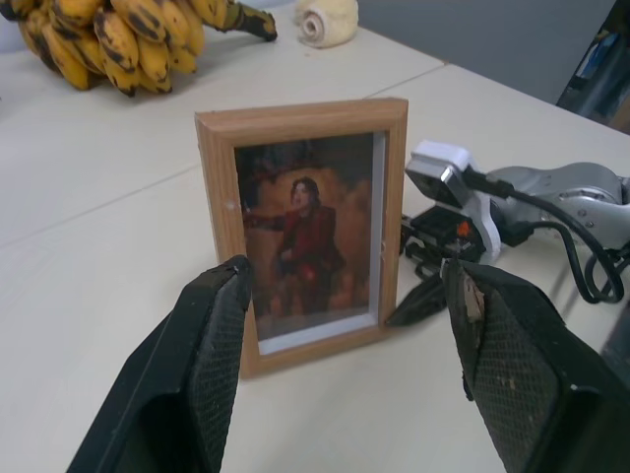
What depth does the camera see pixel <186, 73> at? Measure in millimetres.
530mm.
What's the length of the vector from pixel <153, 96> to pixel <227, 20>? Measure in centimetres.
18.3cm.
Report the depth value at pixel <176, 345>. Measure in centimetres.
6.5cm.
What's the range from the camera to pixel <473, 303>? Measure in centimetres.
8.4cm.
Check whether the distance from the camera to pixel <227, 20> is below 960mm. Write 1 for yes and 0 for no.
1
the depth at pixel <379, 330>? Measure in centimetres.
27.5cm.
